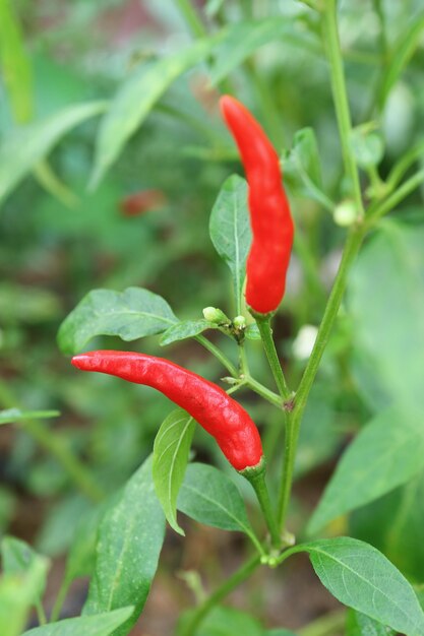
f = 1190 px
Input: 200 millimeters — is the green leaf at (128, 549) closer than that to the camera? Answer yes or no.
Output: No.
Input: Relative to the red chili pepper at (262, 209), how far back does point (193, 508) sit? Reply in plain English.
Output: It's 47 millimeters farther away.
Input: Determine whether point (368, 148) is positioned farther from the camera than point (423, 270). Answer yes or no.
Output: No.
Input: How much distance separates the camera from the green stem at (314, 368)? Reply in plain English.
Output: The depth is 290 millimeters.
